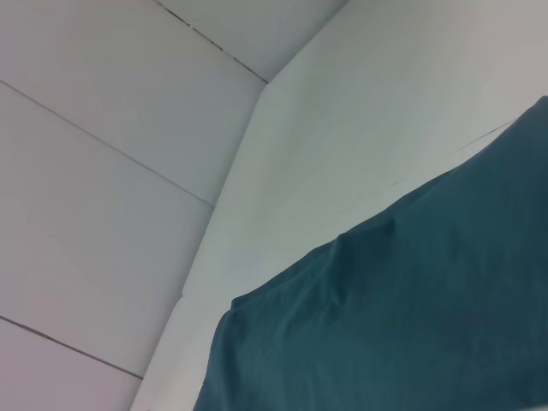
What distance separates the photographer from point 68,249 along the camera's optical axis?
0.941 metres

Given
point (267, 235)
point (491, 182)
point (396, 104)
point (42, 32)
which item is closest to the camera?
point (491, 182)

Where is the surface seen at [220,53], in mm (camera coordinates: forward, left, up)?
(1259, 142, 372)

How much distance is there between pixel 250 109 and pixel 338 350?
91.5 centimetres

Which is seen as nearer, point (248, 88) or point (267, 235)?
point (267, 235)

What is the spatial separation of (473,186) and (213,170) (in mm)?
814

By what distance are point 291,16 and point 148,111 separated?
0.381m

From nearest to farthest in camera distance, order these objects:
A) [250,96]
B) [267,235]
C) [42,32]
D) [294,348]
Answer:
[294,348] → [267,235] → [42,32] → [250,96]

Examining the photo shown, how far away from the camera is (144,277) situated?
99.9 centimetres

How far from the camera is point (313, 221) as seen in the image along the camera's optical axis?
0.661 meters

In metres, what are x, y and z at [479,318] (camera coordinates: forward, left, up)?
(0.350, -0.134, -0.075)

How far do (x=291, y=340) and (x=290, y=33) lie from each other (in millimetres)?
848

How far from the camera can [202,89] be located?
1218mm

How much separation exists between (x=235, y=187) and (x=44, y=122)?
383mm

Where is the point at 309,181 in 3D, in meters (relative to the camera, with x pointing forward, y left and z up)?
(0.749, -0.044, 0.038)

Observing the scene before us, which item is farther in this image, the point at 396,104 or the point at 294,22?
the point at 294,22

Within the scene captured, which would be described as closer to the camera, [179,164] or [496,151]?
[496,151]

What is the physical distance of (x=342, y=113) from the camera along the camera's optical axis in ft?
2.549

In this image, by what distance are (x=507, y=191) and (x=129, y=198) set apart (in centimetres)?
80.2

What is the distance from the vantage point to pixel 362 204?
0.576 m

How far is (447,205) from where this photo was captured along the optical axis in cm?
44.6

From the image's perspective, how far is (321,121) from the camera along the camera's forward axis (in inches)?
33.24

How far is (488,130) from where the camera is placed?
17.95 inches
